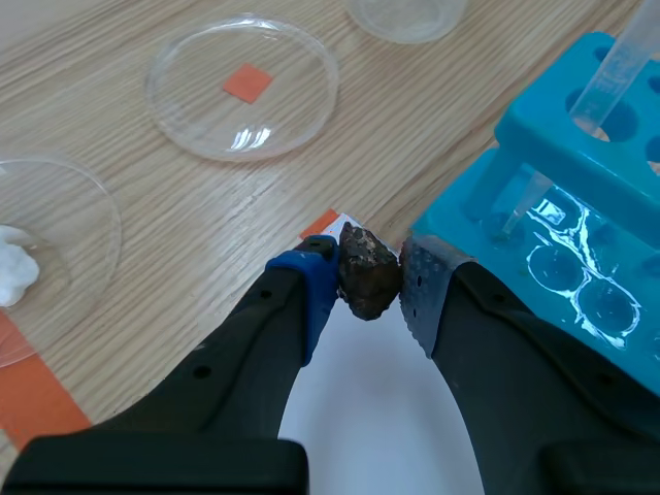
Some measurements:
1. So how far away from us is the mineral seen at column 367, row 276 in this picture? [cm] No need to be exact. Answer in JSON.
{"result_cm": 12}
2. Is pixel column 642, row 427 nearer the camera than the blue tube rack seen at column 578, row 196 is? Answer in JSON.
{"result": true}
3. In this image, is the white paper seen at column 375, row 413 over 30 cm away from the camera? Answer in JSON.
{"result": false}
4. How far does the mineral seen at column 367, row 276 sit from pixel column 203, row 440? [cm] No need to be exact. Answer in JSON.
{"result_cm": 8}
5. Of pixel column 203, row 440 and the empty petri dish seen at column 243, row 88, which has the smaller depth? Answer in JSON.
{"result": "pixel column 203, row 440"}
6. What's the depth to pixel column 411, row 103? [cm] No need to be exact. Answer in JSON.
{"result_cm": 20}
